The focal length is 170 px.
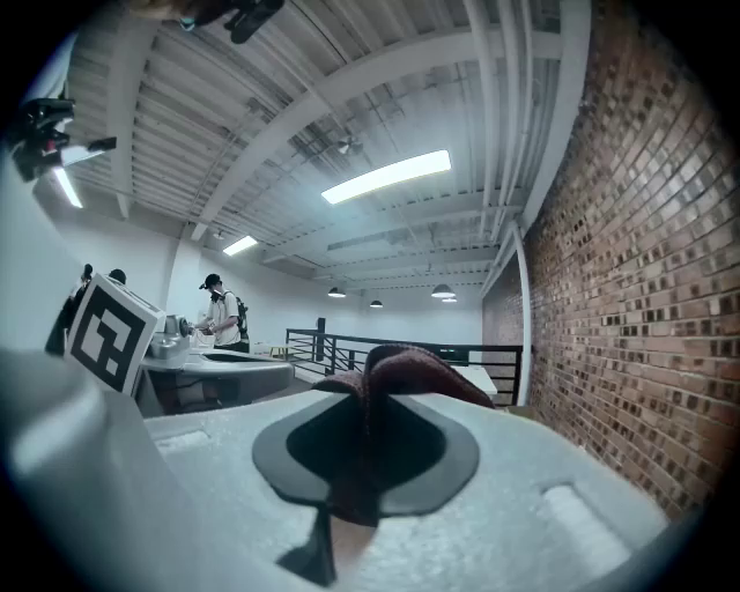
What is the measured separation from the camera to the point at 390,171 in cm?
122.8

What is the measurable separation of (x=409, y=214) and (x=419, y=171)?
1243 millimetres

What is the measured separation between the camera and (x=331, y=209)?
2698 millimetres

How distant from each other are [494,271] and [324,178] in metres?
3.930

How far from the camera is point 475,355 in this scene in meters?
6.424

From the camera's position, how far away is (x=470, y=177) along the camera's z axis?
5.876ft

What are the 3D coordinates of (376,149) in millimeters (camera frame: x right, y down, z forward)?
(60, -1632, 1588)

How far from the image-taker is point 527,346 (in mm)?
1527

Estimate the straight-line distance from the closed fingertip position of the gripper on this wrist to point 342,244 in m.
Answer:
3.576

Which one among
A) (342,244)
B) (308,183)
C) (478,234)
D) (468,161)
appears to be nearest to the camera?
(468,161)

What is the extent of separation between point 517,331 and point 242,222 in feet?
17.573

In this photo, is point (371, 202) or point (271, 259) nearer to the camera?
point (371, 202)

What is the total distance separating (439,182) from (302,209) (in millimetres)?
2196

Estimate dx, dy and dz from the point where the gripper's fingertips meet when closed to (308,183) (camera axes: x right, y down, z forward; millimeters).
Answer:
(-862, -1630, 1977)

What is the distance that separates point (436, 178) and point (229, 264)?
15.348ft

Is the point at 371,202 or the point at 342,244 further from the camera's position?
the point at 342,244

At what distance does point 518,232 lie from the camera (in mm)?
1721

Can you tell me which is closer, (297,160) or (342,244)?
(297,160)

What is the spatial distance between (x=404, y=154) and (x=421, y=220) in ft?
3.103

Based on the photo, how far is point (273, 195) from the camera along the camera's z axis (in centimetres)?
226.2

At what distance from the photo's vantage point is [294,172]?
73.64 inches

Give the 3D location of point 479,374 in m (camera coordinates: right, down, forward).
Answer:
(1.037, 0.738, 1.435)

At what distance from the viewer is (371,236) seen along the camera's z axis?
3158mm

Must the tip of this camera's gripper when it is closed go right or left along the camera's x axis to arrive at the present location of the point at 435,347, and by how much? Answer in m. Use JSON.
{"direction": "right", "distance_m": 0.873}

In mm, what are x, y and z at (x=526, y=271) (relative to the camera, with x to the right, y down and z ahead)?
(1836, -307, 1642)

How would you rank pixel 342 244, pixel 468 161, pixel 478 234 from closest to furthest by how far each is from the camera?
1. pixel 468 161
2. pixel 478 234
3. pixel 342 244
